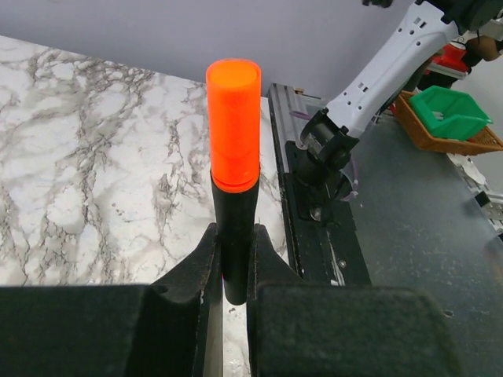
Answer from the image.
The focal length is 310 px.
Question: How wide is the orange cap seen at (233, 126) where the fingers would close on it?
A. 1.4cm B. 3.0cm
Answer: A. 1.4cm

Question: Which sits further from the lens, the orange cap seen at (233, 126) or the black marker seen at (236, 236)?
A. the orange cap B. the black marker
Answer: B. the black marker

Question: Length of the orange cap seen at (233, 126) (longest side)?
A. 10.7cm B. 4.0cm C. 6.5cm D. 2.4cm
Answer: B. 4.0cm

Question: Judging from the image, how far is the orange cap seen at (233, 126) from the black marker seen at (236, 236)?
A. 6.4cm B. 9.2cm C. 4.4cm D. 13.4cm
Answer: C. 4.4cm

